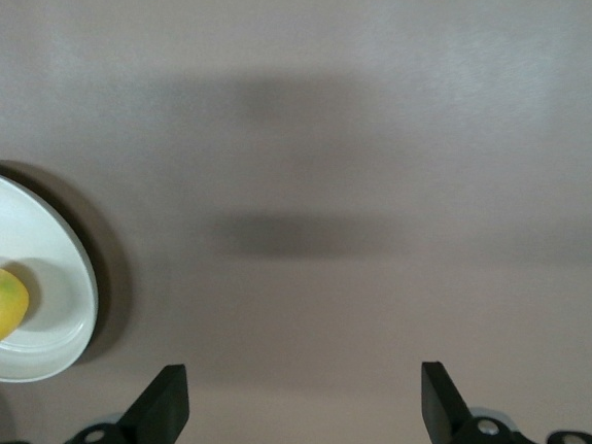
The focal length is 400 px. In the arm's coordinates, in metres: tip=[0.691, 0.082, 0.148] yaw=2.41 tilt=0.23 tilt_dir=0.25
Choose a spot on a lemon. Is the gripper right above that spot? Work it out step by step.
Lemon: pixel (14, 298)
Where the gripper would land: (340, 243)
Gap right in the picture ≈ -0.260 m
Gap up in the picture ≈ -0.045 m
Picture right, in the arm's axes = (cos(yaw), sin(yaw)) = (cos(2.41), sin(2.41)) = (-0.744, 0.668)
Picture up, in the arm's axes = (-sin(yaw), cos(yaw)) = (-0.668, -0.744)
Move = gap right × picture right + gap up × picture up = -0.260 × (-0.744, 0.668) + (-0.045) × (-0.668, -0.744) = (0.224, -0.140) m
New position = tip + move = (0.691, 0.082) + (0.224, -0.140) = (0.915, -0.058) m
Length of the move = √(0.224² + (-0.140)²) = 0.264 m
Lined up (within 0.02 m)? 0.264 ≥ 0.02, so no
